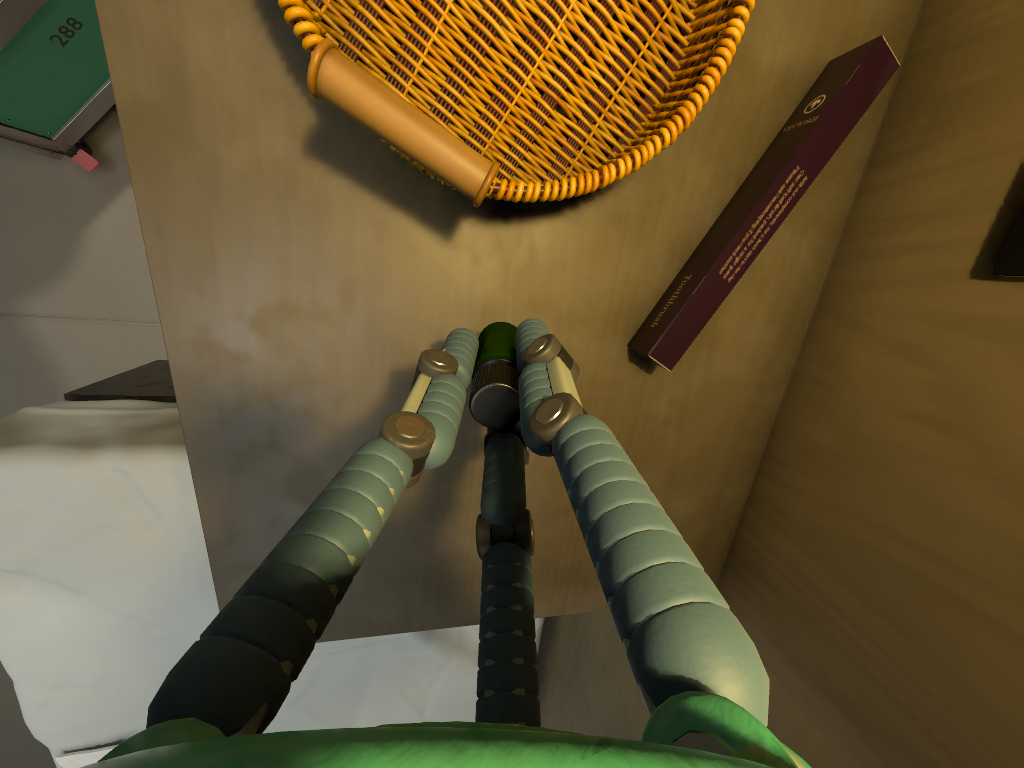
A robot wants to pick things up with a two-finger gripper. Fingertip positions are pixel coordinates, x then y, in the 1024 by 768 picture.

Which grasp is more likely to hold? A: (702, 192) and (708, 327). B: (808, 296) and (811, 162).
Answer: A

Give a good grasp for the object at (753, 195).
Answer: [[727, 159], [797, 211]]

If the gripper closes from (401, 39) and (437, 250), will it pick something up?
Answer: Yes

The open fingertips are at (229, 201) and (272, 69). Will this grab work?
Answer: No

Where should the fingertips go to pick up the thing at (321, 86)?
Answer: [[394, 192], [435, 107]]

